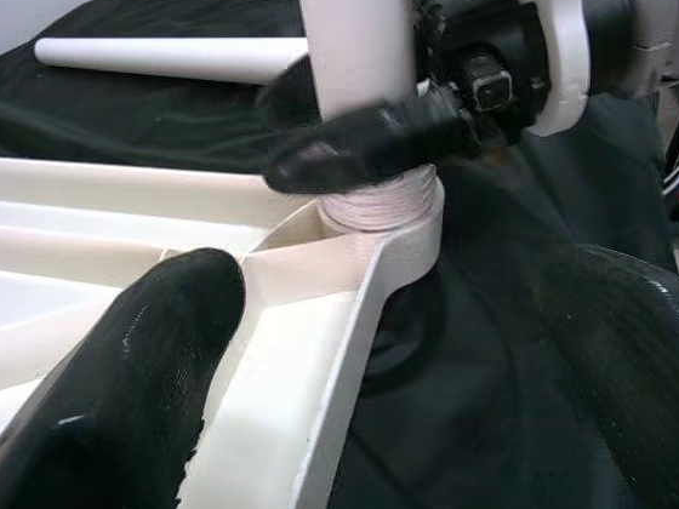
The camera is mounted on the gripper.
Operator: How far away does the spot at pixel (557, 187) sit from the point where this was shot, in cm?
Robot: 25.1
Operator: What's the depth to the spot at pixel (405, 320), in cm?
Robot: 20.5
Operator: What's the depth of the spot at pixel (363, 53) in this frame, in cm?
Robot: 16.9
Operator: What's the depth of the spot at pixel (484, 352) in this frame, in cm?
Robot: 19.0
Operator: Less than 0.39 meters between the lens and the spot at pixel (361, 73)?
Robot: Yep
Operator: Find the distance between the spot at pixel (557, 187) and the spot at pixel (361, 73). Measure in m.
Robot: 0.134
